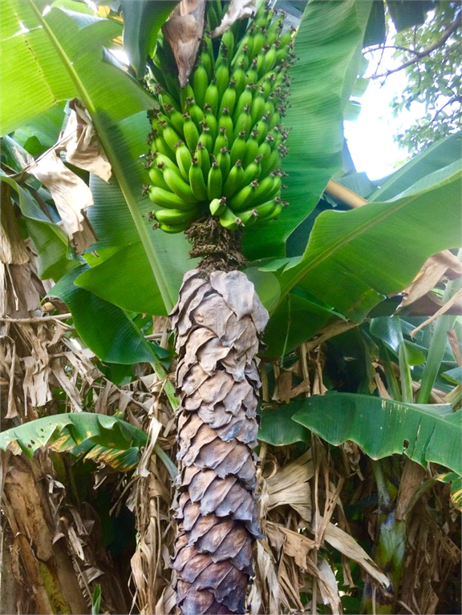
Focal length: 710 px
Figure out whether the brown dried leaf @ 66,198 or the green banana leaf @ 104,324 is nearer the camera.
the brown dried leaf
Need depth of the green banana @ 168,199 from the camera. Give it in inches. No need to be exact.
70 in
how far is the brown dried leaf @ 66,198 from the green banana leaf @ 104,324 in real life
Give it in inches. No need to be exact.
19 in
